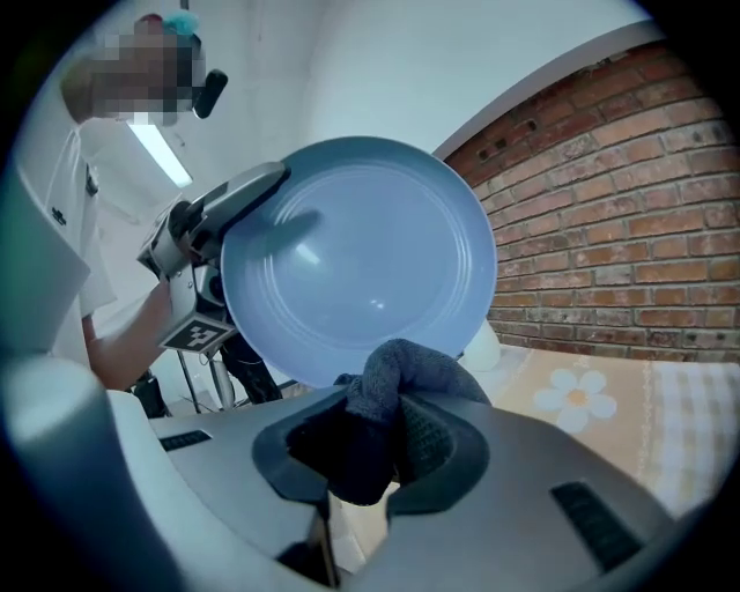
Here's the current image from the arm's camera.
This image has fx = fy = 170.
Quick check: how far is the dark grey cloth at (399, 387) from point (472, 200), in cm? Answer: 19.0 centimeters
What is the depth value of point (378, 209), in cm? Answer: 17.4 centimeters
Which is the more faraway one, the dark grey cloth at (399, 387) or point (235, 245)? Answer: Point (235, 245)
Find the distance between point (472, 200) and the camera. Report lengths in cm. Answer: 15.6 centimeters
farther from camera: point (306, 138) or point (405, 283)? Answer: Point (306, 138)
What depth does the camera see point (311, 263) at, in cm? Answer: 17.3 centimeters
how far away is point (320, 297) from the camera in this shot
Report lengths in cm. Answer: 17.5 centimeters
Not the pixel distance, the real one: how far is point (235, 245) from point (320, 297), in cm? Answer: 9.7 centimeters
